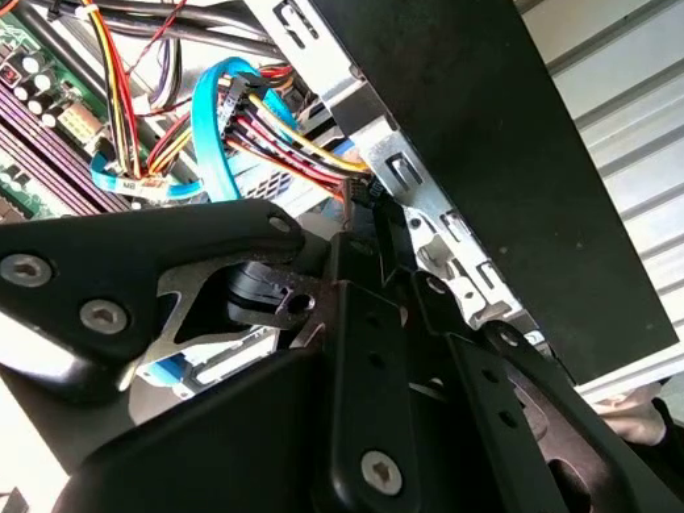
If you stretched a string from point (x=101, y=142) straight to point (x=4, y=282), how long would it be, in inches? Just the number.
=> 9.7
What is the distance between the camera and point (x=589, y=124), in inches? Just the number.
=> 12.3
Give me the range from the camera to point (x=99, y=147). Answer in inches. Just the number.
=> 11.2
What distance separates point (x=4, y=282) from the camera, in inches? Just the number.
=> 2.6
How far from point (x=650, y=207) is point (x=575, y=141), in inches? Just the number.
=> 10.3
Point (x=99, y=147) to point (x=589, y=124), how far, in inches? Just the number.
=> 11.2
